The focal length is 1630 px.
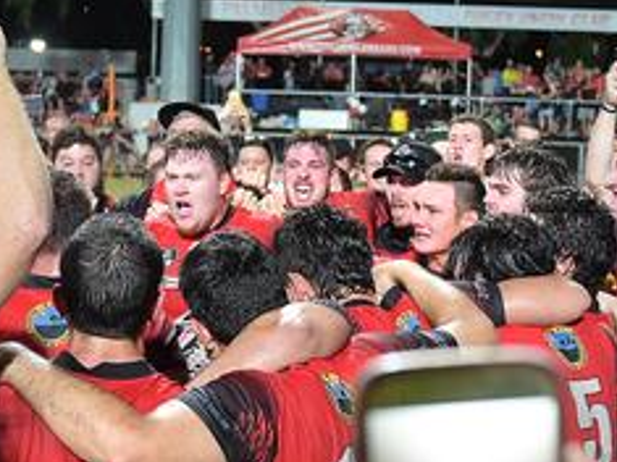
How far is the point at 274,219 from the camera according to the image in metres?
8.42

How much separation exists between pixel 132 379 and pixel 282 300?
2.04ft

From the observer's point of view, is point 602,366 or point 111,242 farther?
point 602,366

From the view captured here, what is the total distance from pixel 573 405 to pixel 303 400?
3.57ft

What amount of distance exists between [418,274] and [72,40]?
51.8 m

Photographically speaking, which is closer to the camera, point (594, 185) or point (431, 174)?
point (431, 174)

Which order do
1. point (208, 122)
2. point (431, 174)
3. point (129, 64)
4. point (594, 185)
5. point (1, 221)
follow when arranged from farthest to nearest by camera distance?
point (129, 64) > point (208, 122) > point (594, 185) > point (431, 174) > point (1, 221)

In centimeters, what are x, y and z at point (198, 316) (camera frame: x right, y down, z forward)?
(-31, 24, 453)

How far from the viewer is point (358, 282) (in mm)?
5452

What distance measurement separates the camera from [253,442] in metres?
3.94

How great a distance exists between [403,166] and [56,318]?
254cm

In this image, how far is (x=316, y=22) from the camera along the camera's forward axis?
24993 millimetres

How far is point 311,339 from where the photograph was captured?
414 centimetres

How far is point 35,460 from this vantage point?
399 cm

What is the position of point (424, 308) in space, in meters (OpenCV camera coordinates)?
(0.34, 0.23, 4.85)

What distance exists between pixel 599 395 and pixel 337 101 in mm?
22273

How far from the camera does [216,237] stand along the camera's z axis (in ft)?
15.2

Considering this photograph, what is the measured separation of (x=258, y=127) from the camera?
80.6 ft

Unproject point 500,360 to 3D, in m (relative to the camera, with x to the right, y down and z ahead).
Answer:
(0.13, 0.09, 1.08)

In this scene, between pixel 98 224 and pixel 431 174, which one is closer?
pixel 98 224

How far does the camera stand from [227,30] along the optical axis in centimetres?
4147

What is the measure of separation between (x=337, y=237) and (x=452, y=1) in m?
27.0

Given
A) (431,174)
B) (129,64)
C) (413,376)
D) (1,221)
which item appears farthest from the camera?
(129,64)
